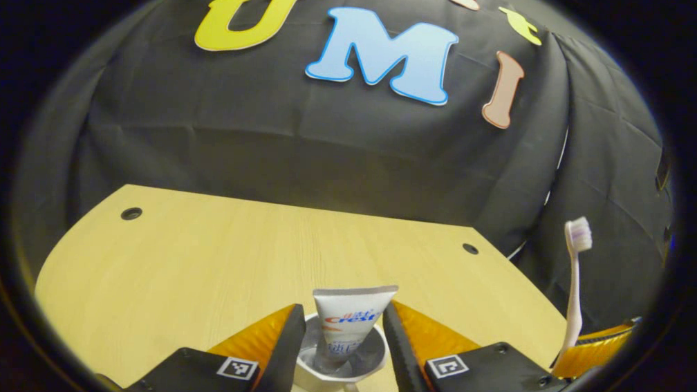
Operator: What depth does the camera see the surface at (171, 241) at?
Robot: about 31.2 cm
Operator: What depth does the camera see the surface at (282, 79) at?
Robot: about 52.8 cm
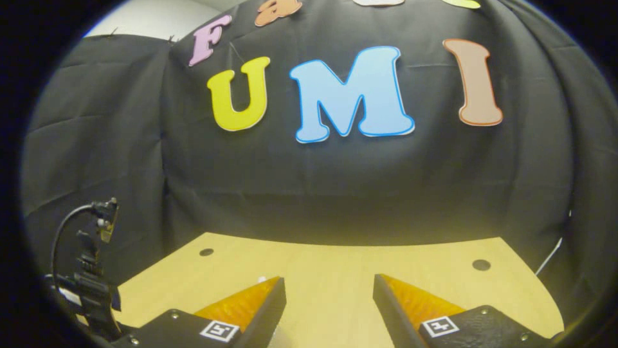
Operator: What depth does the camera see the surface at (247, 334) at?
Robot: about 6.5 cm
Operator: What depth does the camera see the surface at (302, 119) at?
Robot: about 64.6 cm
